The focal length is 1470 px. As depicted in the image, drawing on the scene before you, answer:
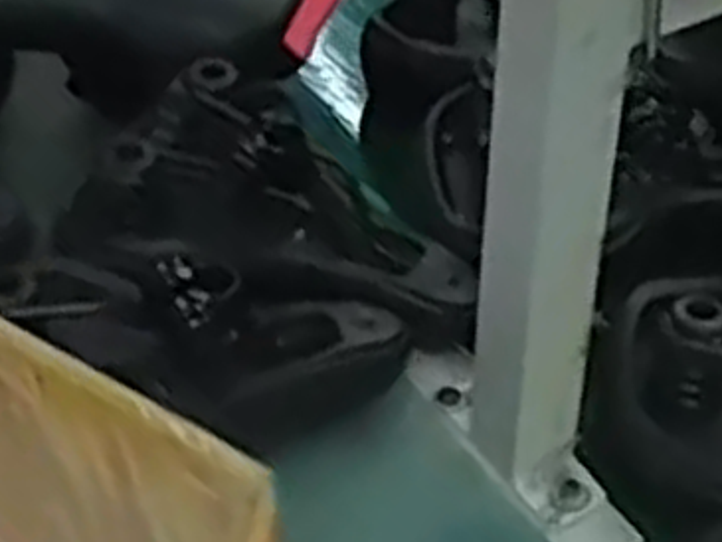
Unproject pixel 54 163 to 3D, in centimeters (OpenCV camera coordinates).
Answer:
(-21.6, -7.6, 104.0)

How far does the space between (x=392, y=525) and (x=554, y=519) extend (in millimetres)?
83

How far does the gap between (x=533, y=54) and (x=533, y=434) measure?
225 millimetres

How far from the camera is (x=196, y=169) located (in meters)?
0.841

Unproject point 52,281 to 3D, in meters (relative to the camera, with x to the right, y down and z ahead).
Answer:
(-0.159, 0.005, 0.761)

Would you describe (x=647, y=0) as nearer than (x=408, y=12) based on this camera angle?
Yes

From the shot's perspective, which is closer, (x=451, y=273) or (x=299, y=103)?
(x=451, y=273)

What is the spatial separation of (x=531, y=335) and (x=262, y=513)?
26.2cm

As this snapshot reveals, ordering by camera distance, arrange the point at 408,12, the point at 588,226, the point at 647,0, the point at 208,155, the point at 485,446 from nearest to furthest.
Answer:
the point at 647,0, the point at 588,226, the point at 485,446, the point at 208,155, the point at 408,12

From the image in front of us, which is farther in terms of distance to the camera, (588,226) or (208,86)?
(208,86)

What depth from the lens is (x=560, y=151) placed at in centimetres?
63.8

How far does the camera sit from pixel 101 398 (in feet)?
1.702

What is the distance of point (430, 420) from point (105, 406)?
32.4 centimetres

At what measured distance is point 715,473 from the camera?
73.4 centimetres

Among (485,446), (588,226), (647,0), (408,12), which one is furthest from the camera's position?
(408,12)

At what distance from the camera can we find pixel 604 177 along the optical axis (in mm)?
649

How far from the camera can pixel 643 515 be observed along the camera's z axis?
74.8 cm

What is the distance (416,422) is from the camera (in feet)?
2.659

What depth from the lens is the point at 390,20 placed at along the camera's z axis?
992mm

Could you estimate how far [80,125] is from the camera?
3.381ft

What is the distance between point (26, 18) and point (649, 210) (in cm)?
40.9

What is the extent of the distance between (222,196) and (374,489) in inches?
7.43

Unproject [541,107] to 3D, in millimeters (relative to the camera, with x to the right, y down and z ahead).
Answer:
(76, -69, 622)
